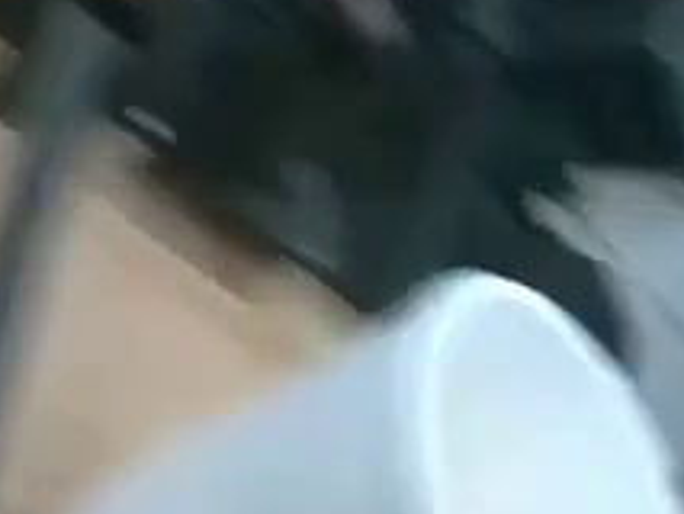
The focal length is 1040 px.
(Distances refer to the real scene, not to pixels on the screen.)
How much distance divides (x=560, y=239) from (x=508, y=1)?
0.08 m

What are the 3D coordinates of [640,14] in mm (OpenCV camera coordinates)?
(99, -80, 342)

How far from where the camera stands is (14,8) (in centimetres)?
47.7

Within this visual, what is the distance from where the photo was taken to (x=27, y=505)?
18.8 cm

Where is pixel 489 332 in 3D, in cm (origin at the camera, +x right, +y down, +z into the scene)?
(2.5, 1.2, 17.0)

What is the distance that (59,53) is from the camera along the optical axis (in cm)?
20.9

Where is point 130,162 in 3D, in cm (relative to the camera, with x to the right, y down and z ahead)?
(-8.8, -3.9, 48.3)

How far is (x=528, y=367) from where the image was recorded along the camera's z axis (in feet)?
0.58

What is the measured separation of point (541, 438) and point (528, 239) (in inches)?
6.60

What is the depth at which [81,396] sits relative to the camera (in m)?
0.21

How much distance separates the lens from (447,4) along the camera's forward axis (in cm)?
31.4

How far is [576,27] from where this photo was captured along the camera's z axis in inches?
13.36

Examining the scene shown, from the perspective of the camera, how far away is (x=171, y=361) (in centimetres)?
23.0

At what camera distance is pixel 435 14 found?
0.32 metres
